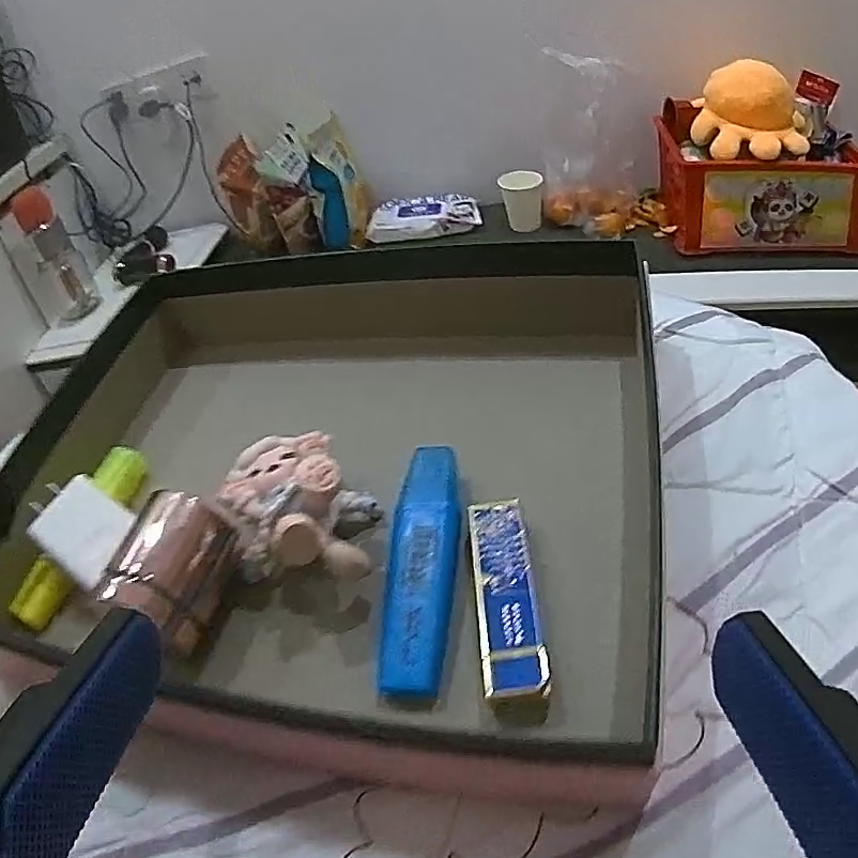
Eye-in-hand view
In the real world, how wide is the blue case? -> Approximately 1.0 in.
dist the yellow-green highlighter at (43,593) to the blue-and-gold box at (510,602)? -> The distance is about 8.3 in.
Say how far the shiny pink box at (173,565) is from the small doll at (286,501). -> Looks like 2.0 in.
